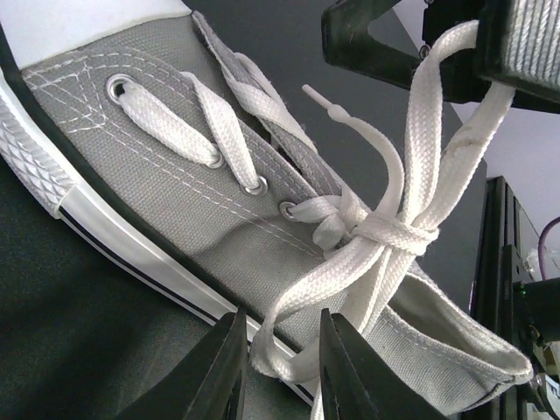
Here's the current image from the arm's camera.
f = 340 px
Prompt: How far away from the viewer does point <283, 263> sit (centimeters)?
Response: Approx. 12.3 cm.

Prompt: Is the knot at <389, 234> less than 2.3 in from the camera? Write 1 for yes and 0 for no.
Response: 0

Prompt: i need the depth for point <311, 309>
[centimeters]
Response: Approx. 12.6 cm.

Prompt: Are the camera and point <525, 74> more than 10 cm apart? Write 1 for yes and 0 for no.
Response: 0

